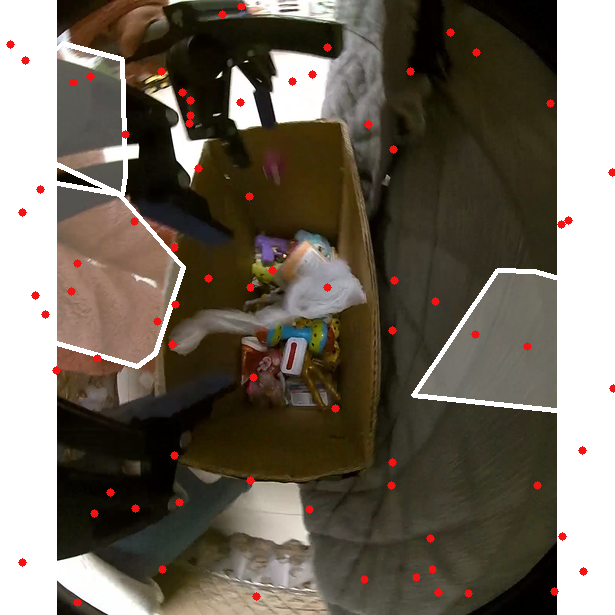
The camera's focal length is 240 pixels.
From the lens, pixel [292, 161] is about 0.301 m away.
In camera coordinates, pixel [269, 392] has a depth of 0.407 m.
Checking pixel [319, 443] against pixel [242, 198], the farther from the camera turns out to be pixel [242, 198].
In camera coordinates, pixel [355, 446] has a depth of 0.199 m.
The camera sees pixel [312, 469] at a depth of 0.170 m.
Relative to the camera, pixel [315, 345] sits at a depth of 0.408 m.
